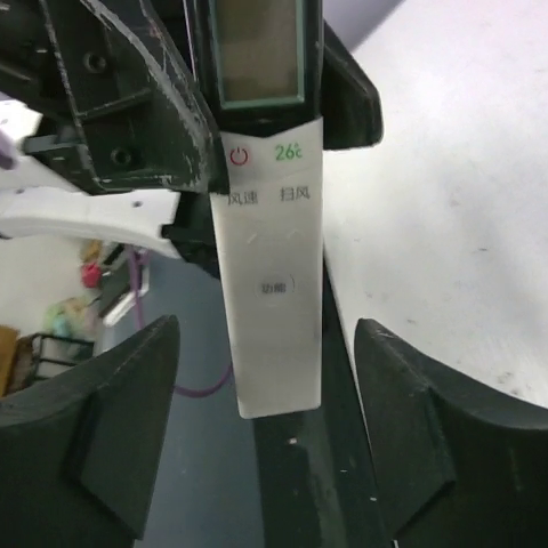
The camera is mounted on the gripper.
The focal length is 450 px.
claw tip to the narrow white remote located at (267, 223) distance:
43 millimetres
